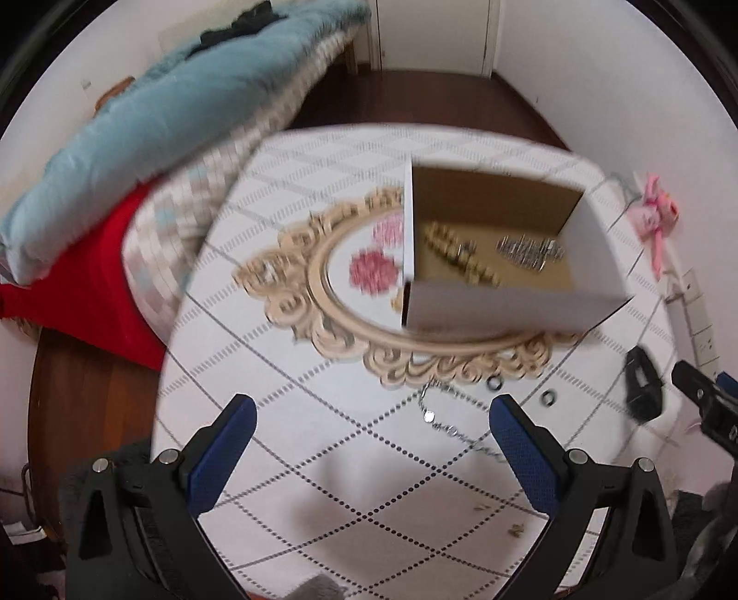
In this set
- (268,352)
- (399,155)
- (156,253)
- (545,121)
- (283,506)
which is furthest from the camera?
(545,121)

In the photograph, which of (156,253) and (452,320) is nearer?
(452,320)

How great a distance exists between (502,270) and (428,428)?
152mm

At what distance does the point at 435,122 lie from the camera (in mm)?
1118

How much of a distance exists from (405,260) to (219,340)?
6.93 inches

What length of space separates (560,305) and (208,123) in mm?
493

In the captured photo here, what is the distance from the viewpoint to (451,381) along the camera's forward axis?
20.1 centimetres

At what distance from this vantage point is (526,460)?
7.2 cm

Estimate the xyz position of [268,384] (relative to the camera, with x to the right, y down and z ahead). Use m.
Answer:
(-0.081, 0.056, 0.208)

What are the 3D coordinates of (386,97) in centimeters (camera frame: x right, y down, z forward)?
(8.8, -123.2, 127.1)

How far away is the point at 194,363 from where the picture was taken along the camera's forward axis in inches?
8.55

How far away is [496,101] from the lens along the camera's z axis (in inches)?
49.74

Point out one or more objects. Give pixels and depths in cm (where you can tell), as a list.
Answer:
- white cardboard box [517,305]: 17.1 cm
- red cover [92,282]
- ornate oval mirror [351,296]
- gold chain [461,256]
- blue blanket [152,120]
- silver chain [430,416]

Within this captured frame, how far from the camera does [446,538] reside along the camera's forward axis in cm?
15.0

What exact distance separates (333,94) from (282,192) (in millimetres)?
1584

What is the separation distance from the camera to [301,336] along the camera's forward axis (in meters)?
0.223

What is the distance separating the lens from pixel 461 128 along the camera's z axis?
1.094m

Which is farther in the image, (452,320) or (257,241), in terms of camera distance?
(257,241)
